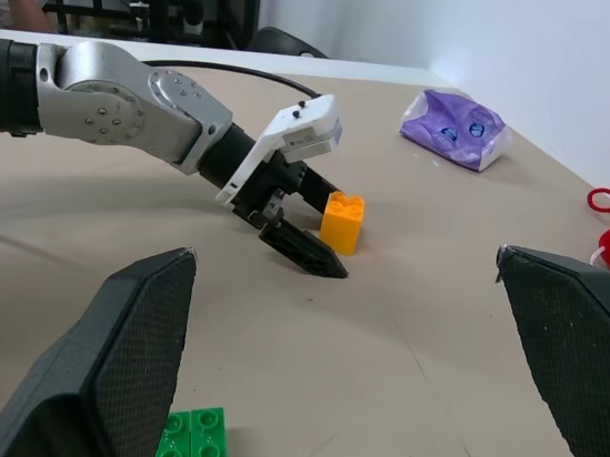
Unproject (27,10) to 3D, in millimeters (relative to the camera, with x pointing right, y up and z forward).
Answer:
(-584, 460, 908)

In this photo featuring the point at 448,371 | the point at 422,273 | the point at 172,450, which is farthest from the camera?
the point at 422,273

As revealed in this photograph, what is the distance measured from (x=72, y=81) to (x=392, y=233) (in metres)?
0.274

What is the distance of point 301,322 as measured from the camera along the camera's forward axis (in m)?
0.296

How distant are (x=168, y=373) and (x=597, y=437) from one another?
0.240 feet

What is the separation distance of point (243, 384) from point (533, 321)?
0.194 m

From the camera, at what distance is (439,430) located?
249 millimetres

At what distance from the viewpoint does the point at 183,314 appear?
9.1 cm

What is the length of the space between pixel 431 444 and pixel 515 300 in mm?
180

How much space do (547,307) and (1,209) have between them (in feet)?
1.210

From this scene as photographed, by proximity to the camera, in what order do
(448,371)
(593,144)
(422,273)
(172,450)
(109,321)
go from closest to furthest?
(109,321)
(172,450)
(448,371)
(422,273)
(593,144)

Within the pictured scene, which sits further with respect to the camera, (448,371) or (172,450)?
(448,371)

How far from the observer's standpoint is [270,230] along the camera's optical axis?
320 mm

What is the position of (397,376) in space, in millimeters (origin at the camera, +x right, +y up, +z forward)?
(57, -91, 274)

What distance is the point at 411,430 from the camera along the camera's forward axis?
24.6 cm

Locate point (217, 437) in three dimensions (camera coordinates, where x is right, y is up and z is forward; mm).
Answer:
(-37, -89, 188)

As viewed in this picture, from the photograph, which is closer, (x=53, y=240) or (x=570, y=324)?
(x=570, y=324)

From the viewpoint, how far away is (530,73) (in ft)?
2.138

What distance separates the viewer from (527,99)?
2.161 feet

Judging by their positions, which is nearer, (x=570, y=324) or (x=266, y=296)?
(x=570, y=324)

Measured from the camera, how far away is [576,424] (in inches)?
2.97

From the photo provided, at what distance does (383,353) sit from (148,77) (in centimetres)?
23.7

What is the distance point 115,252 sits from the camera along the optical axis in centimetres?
31.5
